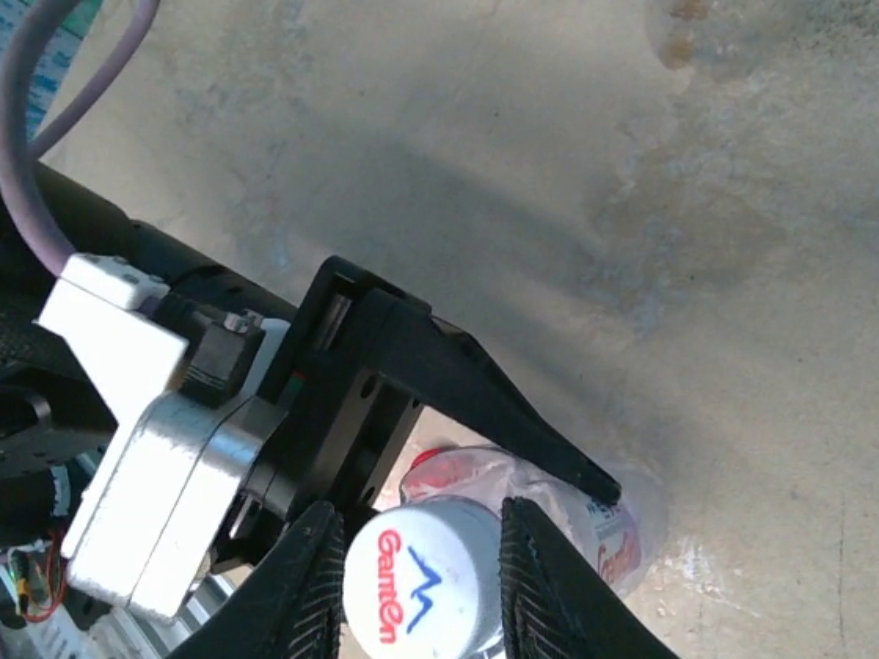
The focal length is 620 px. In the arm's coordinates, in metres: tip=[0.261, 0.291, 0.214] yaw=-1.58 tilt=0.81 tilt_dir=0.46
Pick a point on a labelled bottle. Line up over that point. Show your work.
Labelled bottle: pixel (421, 576)
Going straight down, the gripper lands at: (486, 516)
Error right in the image ≈ -0.012 m
Error up in the image ≈ -0.011 m
Image right, in the arm's axes = (cos(yaw), sin(yaw)) = (cos(-1.58), sin(-1.58)) = (-0.009, -1.000)
Image up, in the arm's axes = (-sin(yaw), cos(yaw)) = (1.000, -0.009)
Move = error right × image right + error up × image up = -0.012 × (-0.009, -1.000) + (-0.011) × (1.000, -0.009) = (-0.011, 0.012) m
New position = tip + move = (0.261, 0.291) + (-0.011, 0.012) = (0.250, 0.303) m
Length of the move = √((-0.011)² + 0.012²) = 0.016 m
Lined up to begin with (within 0.02 m)? 0.016 < 0.02, so yes
